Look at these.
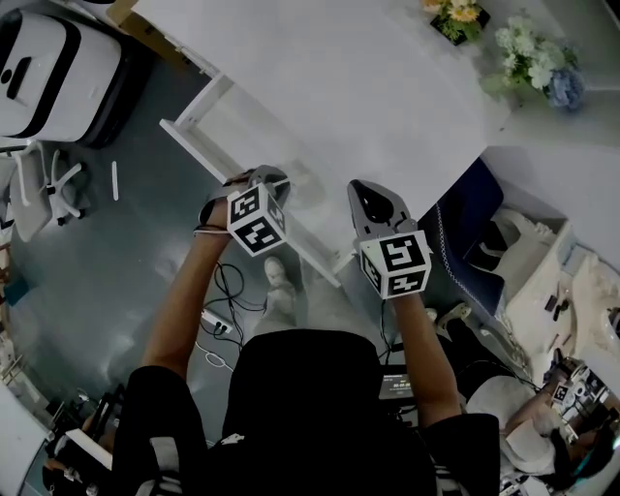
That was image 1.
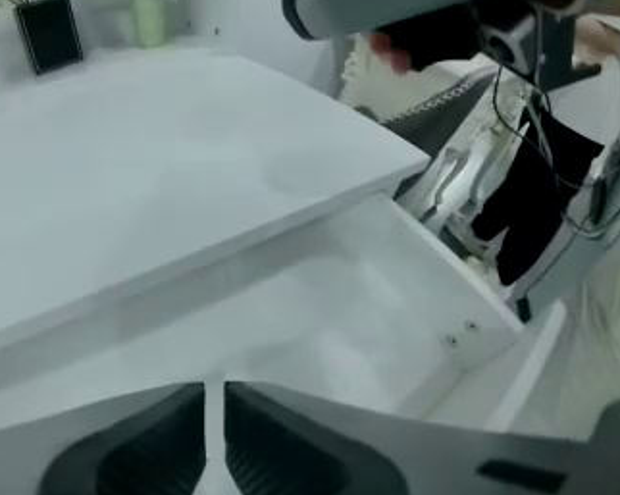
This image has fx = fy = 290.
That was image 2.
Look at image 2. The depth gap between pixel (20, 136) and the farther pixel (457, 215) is 1536 mm.
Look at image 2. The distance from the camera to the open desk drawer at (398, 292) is 348 mm.
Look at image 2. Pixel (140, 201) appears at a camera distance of 177 mm.
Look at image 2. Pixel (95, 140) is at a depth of 214 mm.
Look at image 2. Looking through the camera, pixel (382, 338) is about 308 mm away.
